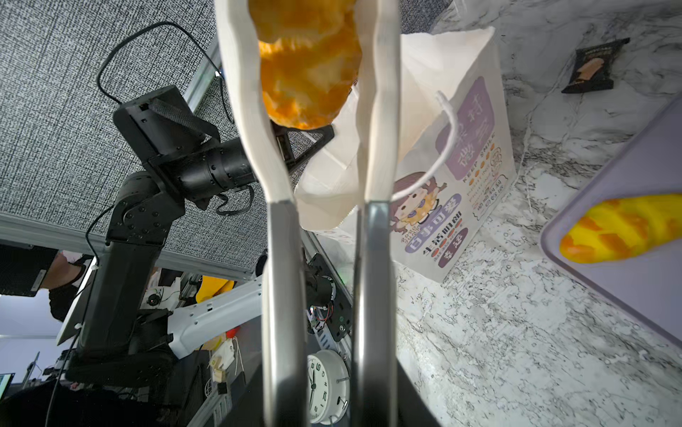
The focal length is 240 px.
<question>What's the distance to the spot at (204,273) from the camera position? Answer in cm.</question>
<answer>around 74.5 cm</answer>
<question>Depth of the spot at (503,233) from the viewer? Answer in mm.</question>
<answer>around 378 mm</answer>
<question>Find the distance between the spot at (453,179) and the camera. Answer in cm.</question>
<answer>around 26.7 cm</answer>
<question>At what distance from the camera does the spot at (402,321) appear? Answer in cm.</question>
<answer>around 43.9 cm</answer>
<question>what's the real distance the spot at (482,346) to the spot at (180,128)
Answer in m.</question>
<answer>around 0.484 m</answer>
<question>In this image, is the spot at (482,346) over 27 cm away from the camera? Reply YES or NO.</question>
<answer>YES</answer>
